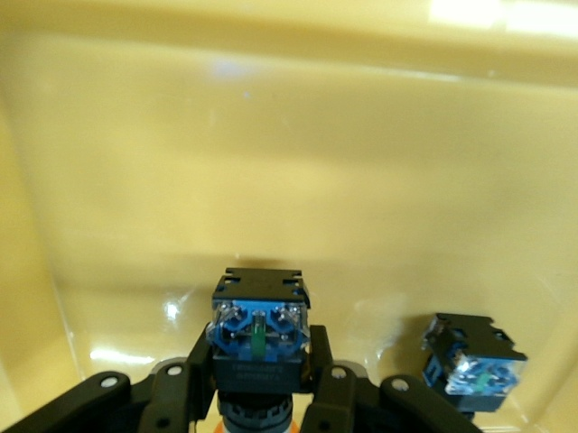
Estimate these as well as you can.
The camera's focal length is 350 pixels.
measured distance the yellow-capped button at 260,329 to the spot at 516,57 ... 140mm.
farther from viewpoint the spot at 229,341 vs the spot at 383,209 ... The spot at 383,209.
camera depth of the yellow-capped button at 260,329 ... 130mm.
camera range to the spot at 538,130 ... 144mm.
